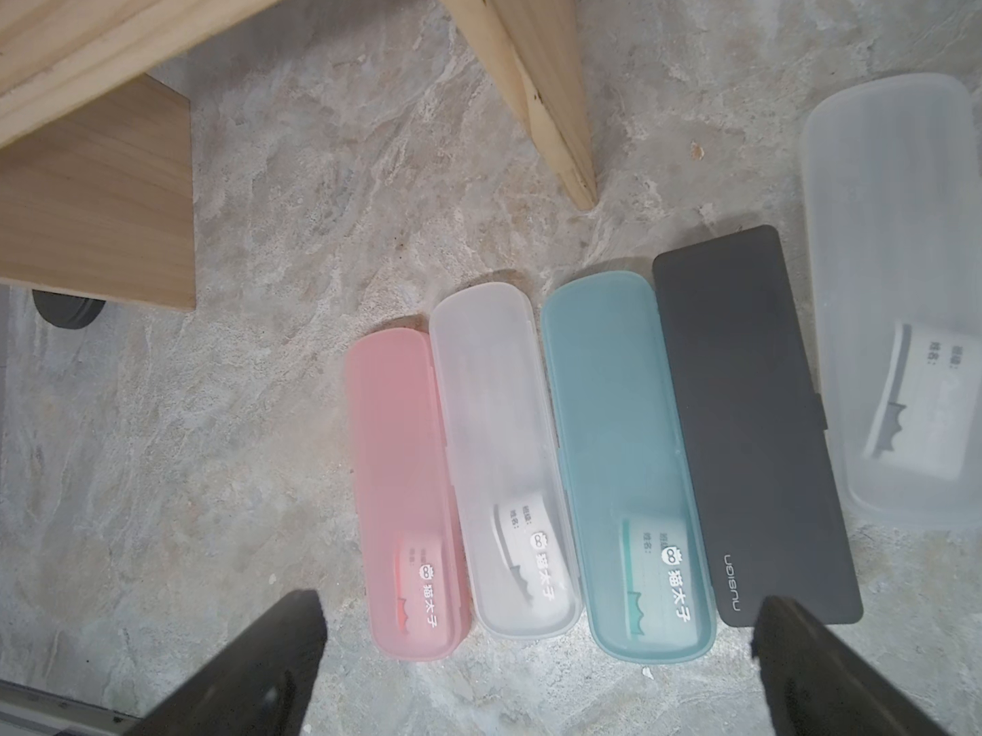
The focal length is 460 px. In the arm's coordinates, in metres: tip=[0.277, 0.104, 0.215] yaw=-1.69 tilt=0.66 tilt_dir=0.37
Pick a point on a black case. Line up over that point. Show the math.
Black case: pixel (743, 386)
Spot straight below the gripper: (650, 479)
Gap right in the image ≈ 0.053 m
Gap up in the image ≈ 0.052 m
Image right, in the arm's axes = (cos(yaw), sin(yaw)) = (cos(-1.69), sin(-1.69)) = (-0.119, -0.993)
Image up, in the arm's axes = (-sin(yaw), cos(yaw)) = (0.993, -0.119)
Move = gap right * image right + gap up * image up = 0.053 * (-0.119, -0.993) + 0.052 * (0.993, -0.119) = (0.045, -0.059) m
Goal = tip + move = (0.277, 0.104) + (0.045, -0.059) = (0.322, 0.045) m
Length of the move = sqrt(0.045^2 + (-0.059)^2) = 0.074 m
Lined up to begin with (within 0.02 m)? 0.074 >= 0.02, so no
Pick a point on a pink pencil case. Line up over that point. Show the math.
Pink pencil case: pixel (413, 556)
Spot straight below the gripper: (650, 479)
Gap right in the image ≈ -0.171 m
Gap up in the image ≈ -0.063 m
Image right, in the arm's axes = (cos(yaw), sin(yaw)) = (cos(-1.69), sin(-1.69)) = (-0.119, -0.993)
Image up, in the arm's axes = (-sin(yaw), cos(yaw)) = (0.993, -0.119)
Move = gap right * image right + gap up * image up = -0.171 * (-0.119, -0.993) + (-0.063) * (0.993, -0.119) = (-0.042, 0.177) m
Goal = tip + move = (0.277, 0.104) + (-0.042, 0.177) = (0.235, 0.281) m
Length of the move = sqrt((-0.042)^2 + 0.177^2) = 0.182 m
Lined up to begin with (within 0.02 m)? 0.182 >= 0.02, so no
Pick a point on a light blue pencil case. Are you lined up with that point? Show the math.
Light blue pencil case: pixel (640, 551)
Spot straight below the gripper: (650, 479)
Gap right in the image ≈ -0.006 m
Gap up in the image ≈ -0.040 m
Image right, in the arm's axes = (cos(yaw), sin(yaw)) = (cos(-1.69), sin(-1.69)) = (-0.119, -0.993)
Image up, in the arm's axes = (-sin(yaw), cos(yaw)) = (0.993, -0.119)
Move = gap right * image right + gap up * image up = -0.006 * (-0.119, -0.993) + (-0.040) * (0.993, -0.119) = (-0.039, 0.011) m
Goal = tip + move = (0.277, 0.104) + (-0.039, 0.011) = (0.238, 0.115) m
Length of the move = sqrt((-0.039)^2 + 0.011^2) = 0.041 m
Lined up (within 0.02 m)? 0.041 >= 0.02, so no
